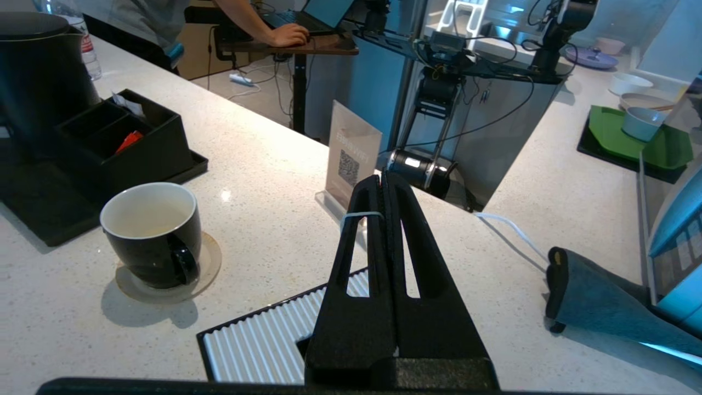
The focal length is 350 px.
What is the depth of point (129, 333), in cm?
36.4
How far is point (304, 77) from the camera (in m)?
1.596
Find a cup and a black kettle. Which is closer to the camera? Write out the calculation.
Cup: pixel (149, 217), depth ≈ 39.9 cm
Black kettle: pixel (47, 89), depth ≈ 51.5 cm
Comparison: 39.9 < 51.5
Closer to the camera: cup
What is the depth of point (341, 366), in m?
0.067
